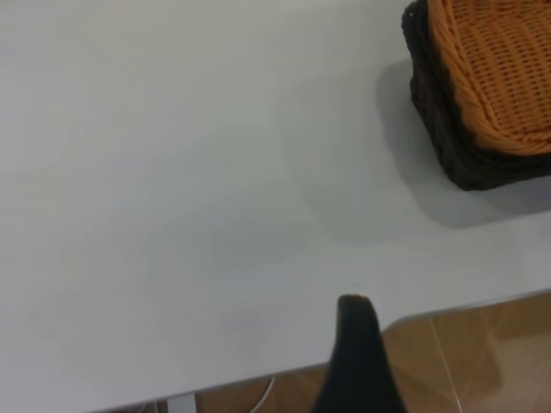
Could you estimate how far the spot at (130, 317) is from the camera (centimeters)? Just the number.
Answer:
48.3
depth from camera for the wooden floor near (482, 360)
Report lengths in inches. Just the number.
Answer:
47.6
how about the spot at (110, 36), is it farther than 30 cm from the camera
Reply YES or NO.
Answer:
YES.
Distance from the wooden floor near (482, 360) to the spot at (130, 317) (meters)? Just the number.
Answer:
0.970
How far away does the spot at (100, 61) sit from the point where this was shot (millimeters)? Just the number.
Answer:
600
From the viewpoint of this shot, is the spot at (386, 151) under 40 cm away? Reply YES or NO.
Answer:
NO.
